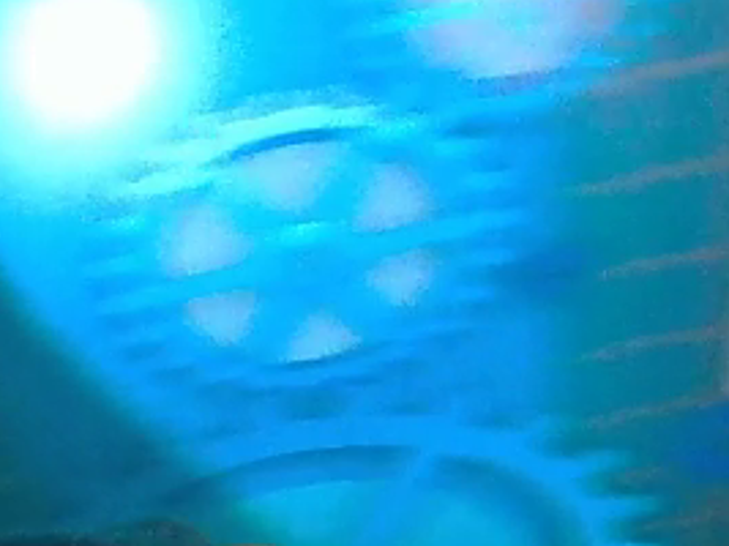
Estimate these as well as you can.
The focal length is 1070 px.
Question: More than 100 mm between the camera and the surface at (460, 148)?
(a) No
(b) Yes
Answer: b

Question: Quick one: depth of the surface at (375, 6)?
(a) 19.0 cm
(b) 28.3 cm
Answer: b

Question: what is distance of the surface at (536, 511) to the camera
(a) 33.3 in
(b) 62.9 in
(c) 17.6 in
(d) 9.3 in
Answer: c

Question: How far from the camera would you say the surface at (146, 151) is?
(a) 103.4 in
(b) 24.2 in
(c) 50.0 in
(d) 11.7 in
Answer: d

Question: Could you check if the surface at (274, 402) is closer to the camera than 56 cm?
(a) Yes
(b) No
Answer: a

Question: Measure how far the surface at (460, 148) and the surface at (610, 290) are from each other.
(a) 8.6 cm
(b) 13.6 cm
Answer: a

